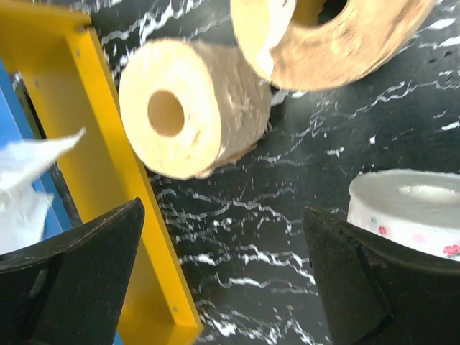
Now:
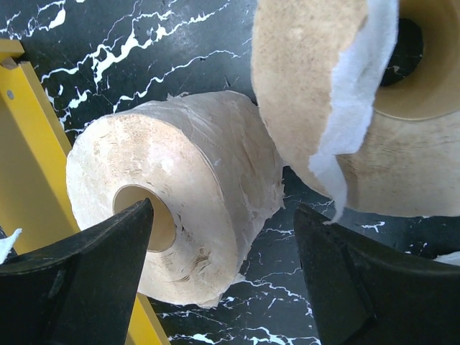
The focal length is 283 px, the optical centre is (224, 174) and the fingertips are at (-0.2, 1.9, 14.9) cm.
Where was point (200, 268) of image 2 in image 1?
[198, 145]
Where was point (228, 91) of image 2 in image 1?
[232, 46]
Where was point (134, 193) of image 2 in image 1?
[161, 96]
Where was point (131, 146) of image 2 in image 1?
[162, 62]
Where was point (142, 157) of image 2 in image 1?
[168, 69]
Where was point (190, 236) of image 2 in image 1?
[193, 121]
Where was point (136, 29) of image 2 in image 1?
[172, 1]
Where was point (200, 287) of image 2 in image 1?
[197, 161]
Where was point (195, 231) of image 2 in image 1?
[196, 118]
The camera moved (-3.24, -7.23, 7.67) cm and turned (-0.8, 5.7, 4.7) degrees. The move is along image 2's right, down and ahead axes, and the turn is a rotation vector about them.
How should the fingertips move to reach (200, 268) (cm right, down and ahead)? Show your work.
Same point in image 1: (198, 145)
Lens distortion: small
Corrected for the turn = (198, 145) rotated by (0.8, -5.7, -4.7) degrees = (167, 144)
Shift in y = 144 - 268 = -124 px
Pixels from centre = 144 - 174 = -30 px
Depth = (focal length * move down - pixels from centre * move ahead) / shift = (283 * (-7.23) - (-30) * 7.67) / (-124) = (-2046.09 - (-230.1)) / (-124) = -1815.99 / (-124) = 14.6 cm
Right of the camera = (x - centre x) * depth / focal length = (200 - 224) * 14.6 / 283 = -1.2 cm
Down from the camera = (y - centre y) * depth / focal length = (268 - 174) * 14.6 / 283 = 4.8 cm
From the fingertips = (right, down, depth) - fingertips = (-1.2, 4.8, 14.6) - (-0.2, 1.9, 14.9) = (-1.0, 2.9, -0.3) cm
Between the fingers? maybe
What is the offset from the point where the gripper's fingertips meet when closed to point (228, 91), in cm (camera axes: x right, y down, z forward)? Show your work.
Same point in image 1: (232, 46)
Lens distortion: small
Corrected for the turn = (232, 46) rotated by (0.8, -5.7, -4.7) degrees = (193, 42)
Shift in y = 42 - 91 = -49 px
Pixels from centre = 42 - 174 = -132 px
Depth = (focal length * move down - pixels from centre * move ahead) / shift = (283 * (-7.23) - (-132) * 7.67) / (-49) = (-2046.09 - (-1012.44)) / (-49) = -1033.65 / (-49) = 21.1 cm
Right of the camera = (x - centre x) * depth / focal length = (228 - 224) * 21.1 / 283 = 0.3 cm
Down from the camera = (y - centre y) * depth / focal length = (91 - 174) * 21.1 / 283 = -6.2 cm
From the fingertips = (right, down, depth) - fingertips = (0.3, -6.2, 21.1) - (-0.2, 1.9, 14.9) = (0.5, -8.1, 6.2) cm
Between the fingers? no
